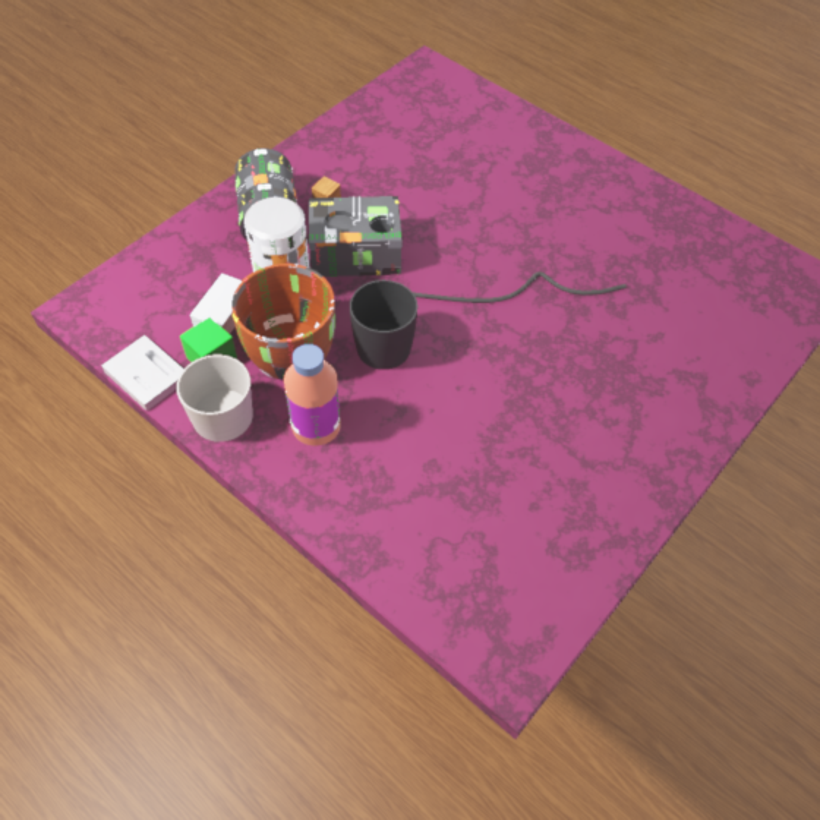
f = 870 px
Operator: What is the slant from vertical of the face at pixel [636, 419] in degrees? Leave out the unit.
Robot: 90
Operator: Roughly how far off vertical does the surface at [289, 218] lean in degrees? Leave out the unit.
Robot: 89
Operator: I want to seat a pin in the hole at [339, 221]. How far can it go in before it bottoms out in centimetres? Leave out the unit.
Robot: 0.7
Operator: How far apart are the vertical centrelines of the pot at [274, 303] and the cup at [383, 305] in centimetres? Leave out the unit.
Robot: 11.0
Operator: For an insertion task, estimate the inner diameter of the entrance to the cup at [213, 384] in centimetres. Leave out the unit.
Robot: 7.3
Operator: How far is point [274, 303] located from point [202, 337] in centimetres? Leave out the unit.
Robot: 9.6
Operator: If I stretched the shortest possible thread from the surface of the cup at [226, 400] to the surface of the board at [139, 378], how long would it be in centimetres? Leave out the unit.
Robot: 3.2
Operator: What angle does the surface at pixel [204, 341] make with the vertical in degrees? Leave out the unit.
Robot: 90
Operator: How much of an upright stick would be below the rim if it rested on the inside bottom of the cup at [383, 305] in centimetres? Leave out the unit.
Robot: 6.8
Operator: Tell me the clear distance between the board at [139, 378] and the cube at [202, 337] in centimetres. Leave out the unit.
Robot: 1.6
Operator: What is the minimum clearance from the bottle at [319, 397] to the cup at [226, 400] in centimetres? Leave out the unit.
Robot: 4.0
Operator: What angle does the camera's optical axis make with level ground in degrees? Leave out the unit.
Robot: 57
